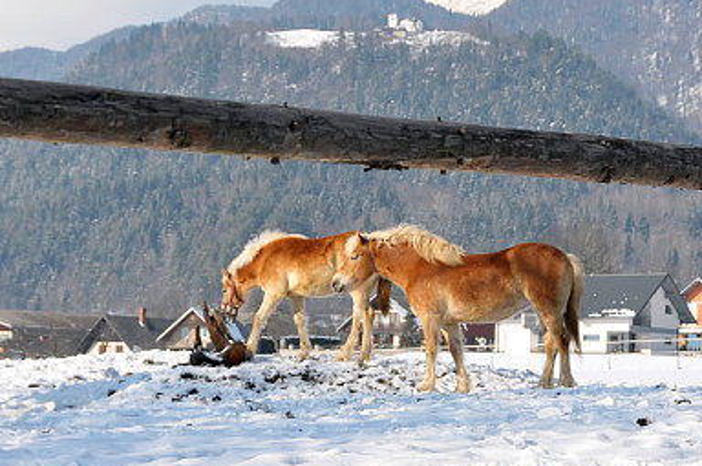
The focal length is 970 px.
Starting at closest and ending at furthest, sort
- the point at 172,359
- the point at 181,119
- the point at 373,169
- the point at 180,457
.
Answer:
the point at 181,119
the point at 373,169
the point at 180,457
the point at 172,359

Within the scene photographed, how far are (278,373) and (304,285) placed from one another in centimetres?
205

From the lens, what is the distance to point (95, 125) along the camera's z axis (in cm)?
162

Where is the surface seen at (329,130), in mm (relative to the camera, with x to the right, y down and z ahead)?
(-38, -190, 1837)

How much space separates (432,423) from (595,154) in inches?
251

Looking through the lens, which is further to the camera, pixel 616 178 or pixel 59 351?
pixel 59 351

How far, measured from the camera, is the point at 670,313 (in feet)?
214

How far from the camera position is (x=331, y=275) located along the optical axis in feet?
44.8

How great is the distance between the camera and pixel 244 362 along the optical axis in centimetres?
1344

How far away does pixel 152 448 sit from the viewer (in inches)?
288

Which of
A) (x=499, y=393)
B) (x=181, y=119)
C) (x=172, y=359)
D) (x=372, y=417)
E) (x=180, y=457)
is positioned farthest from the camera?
(x=172, y=359)

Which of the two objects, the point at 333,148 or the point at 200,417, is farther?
the point at 200,417

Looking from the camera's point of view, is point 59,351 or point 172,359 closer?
point 172,359

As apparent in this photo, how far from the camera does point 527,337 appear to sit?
57192 millimetres

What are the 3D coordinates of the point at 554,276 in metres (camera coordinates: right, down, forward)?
(2.50, 0.54, 11.74)

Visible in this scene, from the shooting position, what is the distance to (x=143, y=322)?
6082cm

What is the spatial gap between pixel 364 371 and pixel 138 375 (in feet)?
9.50

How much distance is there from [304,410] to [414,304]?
2996 mm

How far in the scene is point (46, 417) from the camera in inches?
381

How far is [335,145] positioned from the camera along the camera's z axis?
184 centimetres

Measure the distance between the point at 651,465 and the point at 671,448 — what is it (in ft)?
2.61

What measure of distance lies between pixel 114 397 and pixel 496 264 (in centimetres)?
477

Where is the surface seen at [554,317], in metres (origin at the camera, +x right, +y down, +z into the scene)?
(2.53, 1.04, 11.87)
